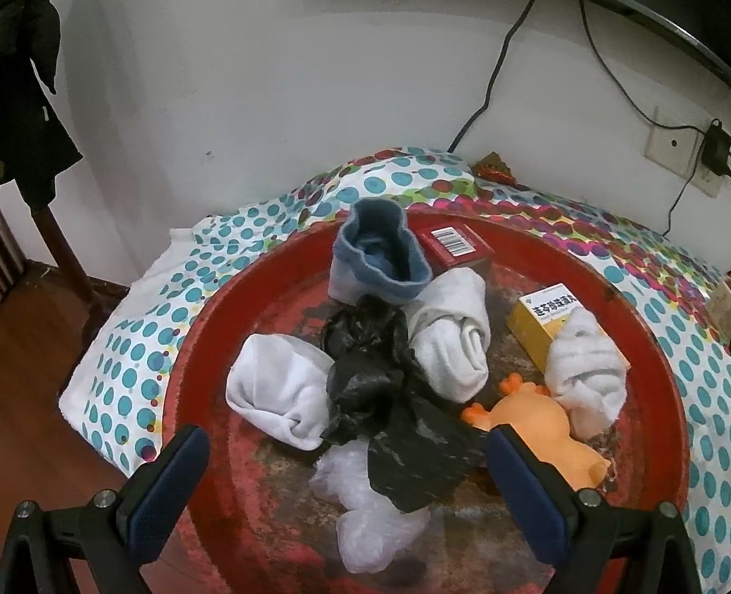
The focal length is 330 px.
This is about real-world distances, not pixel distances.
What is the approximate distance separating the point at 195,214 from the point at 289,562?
29.63 inches

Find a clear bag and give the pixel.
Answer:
[369, 516]

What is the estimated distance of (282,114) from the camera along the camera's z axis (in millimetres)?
481

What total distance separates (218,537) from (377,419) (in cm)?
9.4

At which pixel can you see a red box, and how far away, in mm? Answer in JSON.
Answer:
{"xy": [456, 243], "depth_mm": 233}

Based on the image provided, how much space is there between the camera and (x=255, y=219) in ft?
1.879

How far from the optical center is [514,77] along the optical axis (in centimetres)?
34.4

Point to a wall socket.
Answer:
(682,154)

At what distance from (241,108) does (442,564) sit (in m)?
0.643

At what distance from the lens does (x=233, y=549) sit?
0.375 ft

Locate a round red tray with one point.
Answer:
(634, 354)

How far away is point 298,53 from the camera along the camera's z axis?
400 millimetres

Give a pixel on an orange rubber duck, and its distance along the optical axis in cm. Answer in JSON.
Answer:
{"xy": [542, 429], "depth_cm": 13.4}

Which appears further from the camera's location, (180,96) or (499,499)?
(180,96)

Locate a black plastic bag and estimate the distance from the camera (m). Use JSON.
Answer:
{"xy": [391, 408], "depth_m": 0.136}

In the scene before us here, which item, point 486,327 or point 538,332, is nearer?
point 486,327

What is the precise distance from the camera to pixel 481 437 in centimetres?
13.0

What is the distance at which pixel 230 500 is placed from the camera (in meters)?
0.140

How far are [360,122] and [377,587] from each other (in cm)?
53.5

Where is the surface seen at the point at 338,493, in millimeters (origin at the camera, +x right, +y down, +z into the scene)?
(-11, 86, 127)

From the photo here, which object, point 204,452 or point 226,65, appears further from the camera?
point 226,65

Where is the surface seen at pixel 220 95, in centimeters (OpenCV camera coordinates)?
(-24.9, -37.0, 47.4)

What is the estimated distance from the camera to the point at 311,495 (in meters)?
0.148
